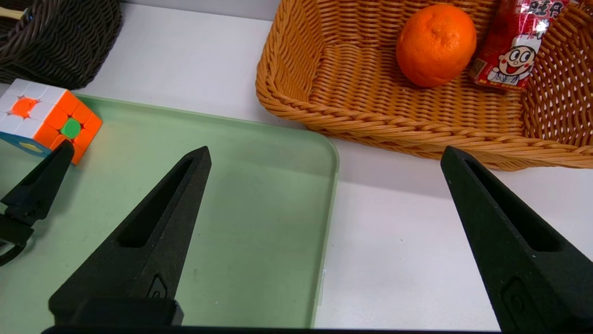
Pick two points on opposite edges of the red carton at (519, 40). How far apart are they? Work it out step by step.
Physical span ≈ 5.1 cm
Opposite edges: (491, 26), (539, 50)
Apparent span = √((539 - 491)² + (50 - 26)²) = 54 px
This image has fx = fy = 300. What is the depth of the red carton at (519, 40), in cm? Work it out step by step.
Distance = focal length · physical span / apparent span = 300 · 5.1 / 54 = 28.3 cm
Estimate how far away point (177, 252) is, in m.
0.09
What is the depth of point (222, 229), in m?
0.28
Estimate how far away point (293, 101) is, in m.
0.23
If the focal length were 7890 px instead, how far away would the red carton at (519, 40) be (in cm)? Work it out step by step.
Distance = focal length · physical span / apparent span = 7890 · 5.1 / 54 = 745.2 cm
